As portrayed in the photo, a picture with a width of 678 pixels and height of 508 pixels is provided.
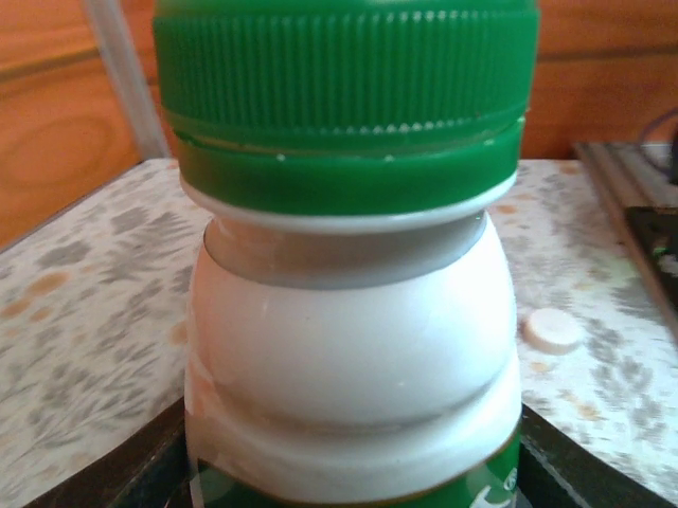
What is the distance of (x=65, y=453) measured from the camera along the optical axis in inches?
10.72

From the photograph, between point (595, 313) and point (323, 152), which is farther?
point (595, 313)

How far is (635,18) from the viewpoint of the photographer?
513mm

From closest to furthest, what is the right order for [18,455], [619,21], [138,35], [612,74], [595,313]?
[18,455] → [595,313] → [619,21] → [612,74] → [138,35]

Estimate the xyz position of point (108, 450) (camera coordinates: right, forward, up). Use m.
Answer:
(-0.153, 0.271, -0.131)

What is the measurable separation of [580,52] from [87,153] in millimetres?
760

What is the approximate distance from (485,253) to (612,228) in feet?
1.47

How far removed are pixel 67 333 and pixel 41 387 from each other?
62mm

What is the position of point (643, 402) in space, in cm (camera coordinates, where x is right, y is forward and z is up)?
(19.4, 26.1, -9.6)

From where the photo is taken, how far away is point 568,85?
57.0 cm

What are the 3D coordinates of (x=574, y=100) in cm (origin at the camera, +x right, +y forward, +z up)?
(33.2, 57.8, 21.7)

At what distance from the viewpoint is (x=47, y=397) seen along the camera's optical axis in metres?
0.31

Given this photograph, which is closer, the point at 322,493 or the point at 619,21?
the point at 322,493

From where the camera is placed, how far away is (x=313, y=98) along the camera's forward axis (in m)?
0.04

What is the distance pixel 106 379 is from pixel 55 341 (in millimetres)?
86

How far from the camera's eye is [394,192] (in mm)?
49

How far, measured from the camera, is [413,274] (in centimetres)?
5.6

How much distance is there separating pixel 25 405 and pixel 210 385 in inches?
13.52

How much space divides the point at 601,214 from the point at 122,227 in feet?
1.89

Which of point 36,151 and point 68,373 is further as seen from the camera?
point 36,151

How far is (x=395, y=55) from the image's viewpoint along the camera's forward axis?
0.141 ft

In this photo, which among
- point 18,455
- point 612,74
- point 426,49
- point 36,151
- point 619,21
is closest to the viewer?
point 426,49

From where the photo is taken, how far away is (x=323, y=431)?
0.06 meters
